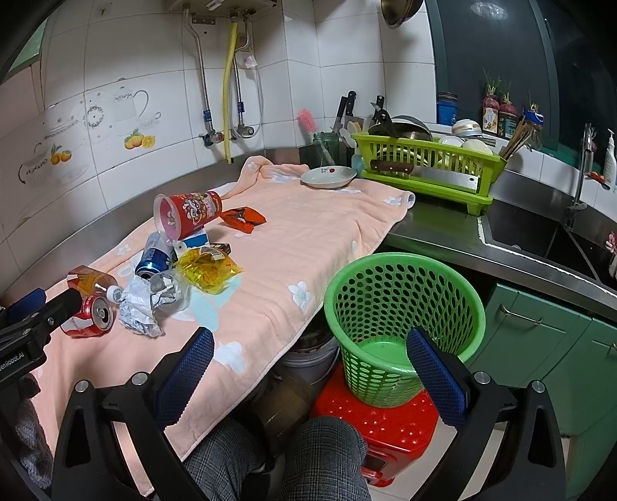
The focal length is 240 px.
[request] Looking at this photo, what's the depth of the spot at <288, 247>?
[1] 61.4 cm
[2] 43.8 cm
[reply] [2]
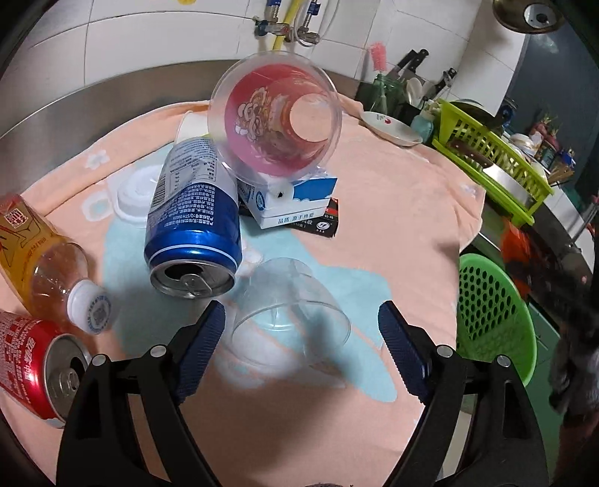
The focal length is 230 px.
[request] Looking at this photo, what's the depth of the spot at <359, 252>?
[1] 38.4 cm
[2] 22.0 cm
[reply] [2]
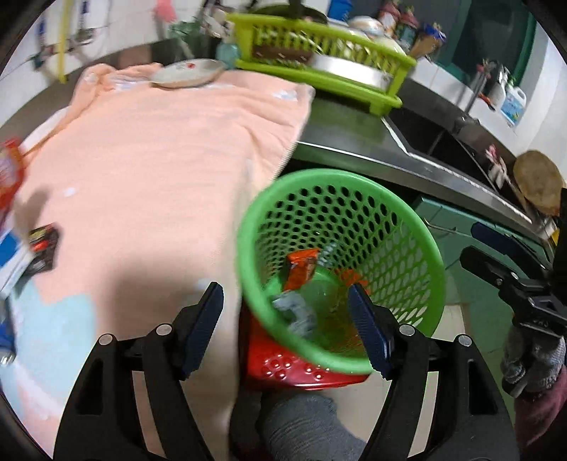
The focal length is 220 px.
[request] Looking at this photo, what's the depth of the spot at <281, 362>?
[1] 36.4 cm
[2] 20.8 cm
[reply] [1]
